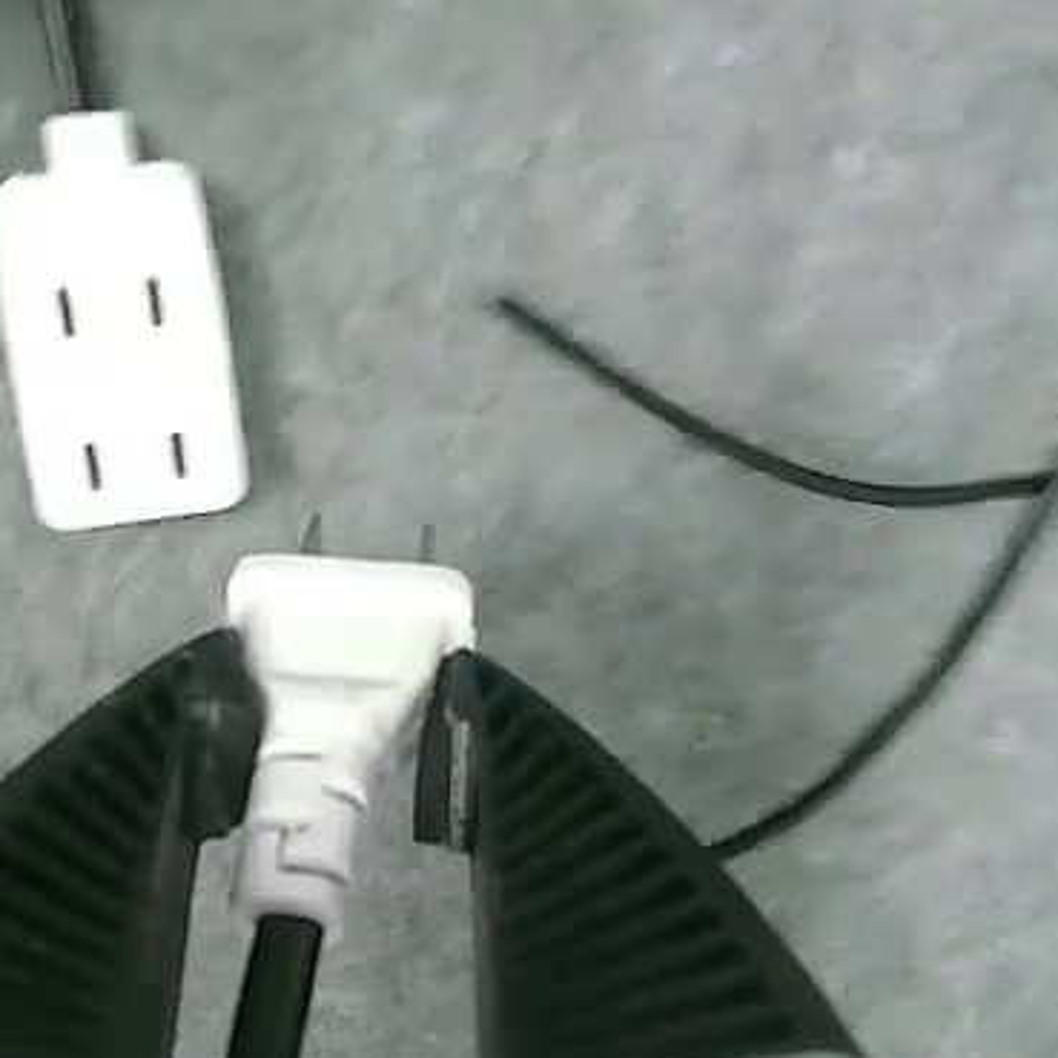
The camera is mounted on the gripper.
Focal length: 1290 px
Operator: The white outlet socket @ (x=118, y=351): how long? Measure in millimetres.
Robot: 56
Operator: Quick one: is the white outlet socket @ (x=118, y=351) under 70 millimetres wide?
Robot: yes
Operator: Pick the farther one: the white outlet socket @ (x=118, y=351) or the white two-prong plug @ (x=348, y=623).
Robot: white outlet socket
